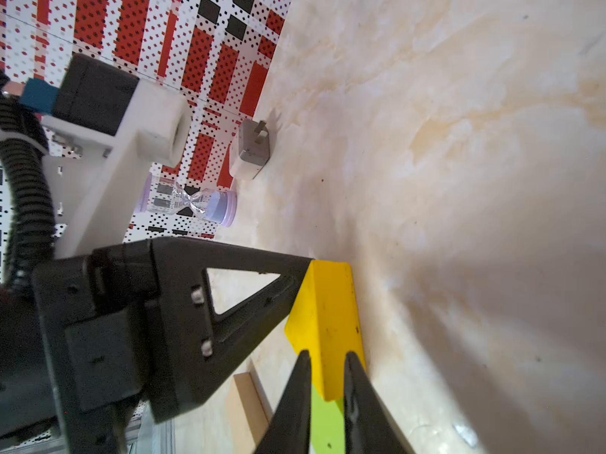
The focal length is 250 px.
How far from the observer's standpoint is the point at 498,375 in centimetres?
8.2

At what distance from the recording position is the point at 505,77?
9.2 cm

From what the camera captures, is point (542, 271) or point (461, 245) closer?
point (542, 271)

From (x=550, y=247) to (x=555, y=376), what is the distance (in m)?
0.036

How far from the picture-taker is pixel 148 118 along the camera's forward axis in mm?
124

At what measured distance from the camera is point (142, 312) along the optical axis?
3.97 inches

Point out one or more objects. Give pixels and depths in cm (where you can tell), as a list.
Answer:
- lilac hourglass (191, 204)
- plug-like cube (250, 151): 24.4 cm
- wedge (328, 314): 12.4 cm
- lime brick (327, 424): 12.2 cm

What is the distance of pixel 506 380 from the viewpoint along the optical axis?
0.263 feet

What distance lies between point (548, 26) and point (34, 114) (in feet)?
0.707

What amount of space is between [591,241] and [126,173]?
0.179 m

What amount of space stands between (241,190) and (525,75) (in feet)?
0.888

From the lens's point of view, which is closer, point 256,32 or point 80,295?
point 80,295

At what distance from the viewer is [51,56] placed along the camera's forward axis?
28.3 centimetres

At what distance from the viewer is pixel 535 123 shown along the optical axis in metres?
0.082

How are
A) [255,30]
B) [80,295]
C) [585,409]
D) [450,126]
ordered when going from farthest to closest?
1. [255,30]
2. [450,126]
3. [80,295]
4. [585,409]

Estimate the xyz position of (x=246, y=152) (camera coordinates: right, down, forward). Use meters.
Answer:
(-0.052, -0.066, 0.243)

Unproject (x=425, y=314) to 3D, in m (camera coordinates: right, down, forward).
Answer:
(0.052, 0.035, 0.106)

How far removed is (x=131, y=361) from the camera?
0.089 metres
